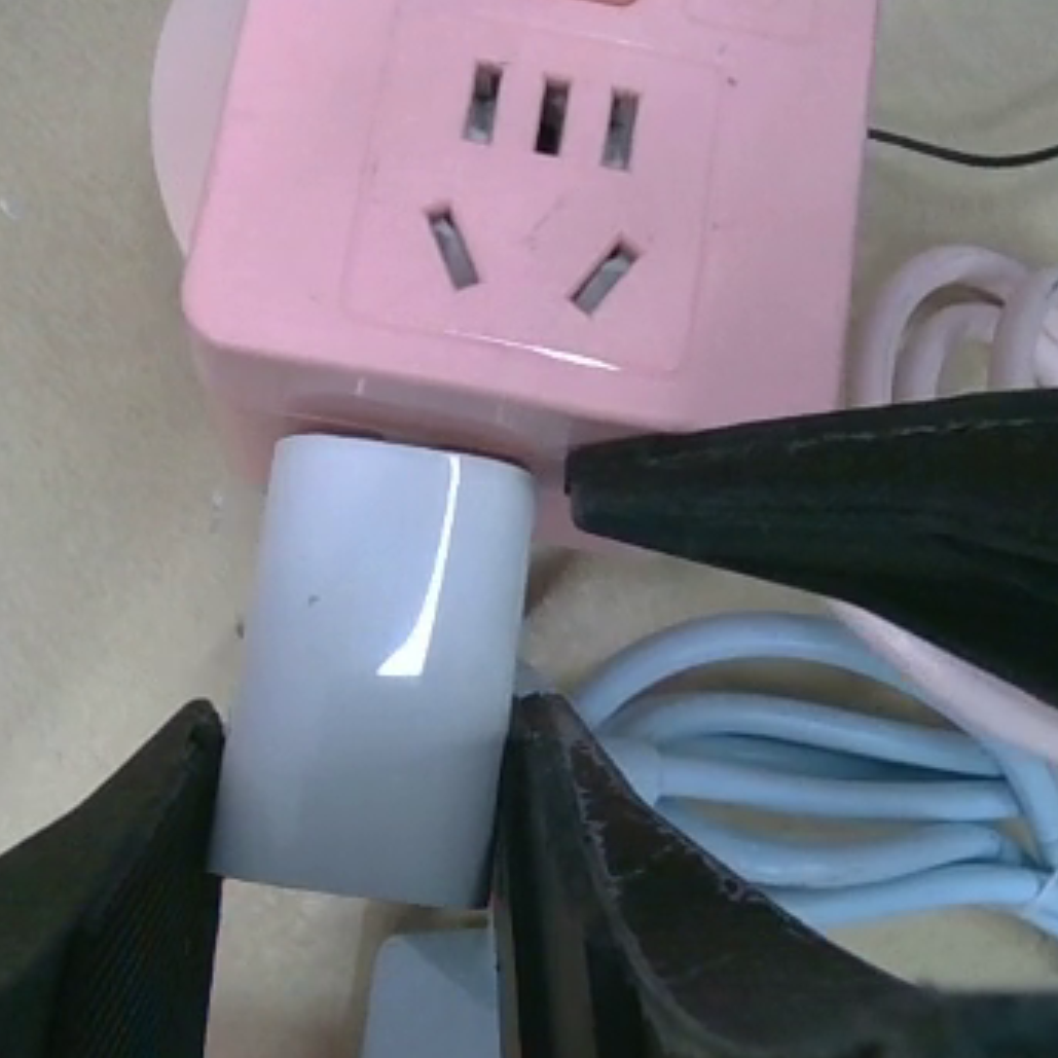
Operator: Suppose the pink cube-shaped socket at (525, 239) and the white cylindrical plug at (362, 744) swapped positions. From the camera's view, which side of the pink cube-shaped socket at (525, 239) would the white cylindrical plug at (362, 744) sit on, right or left?
Robot: right
Operator: To carry something from the pink cube-shaped socket at (525, 239) over to the white cylindrical plug at (362, 744), which direction in the camera image does the arm travel, left or right?
Robot: left
Operator: Reading the image from its top edge downward, does the white cylindrical plug at (362, 744) come before the pink cube-shaped socket at (525, 239)?
Robot: no
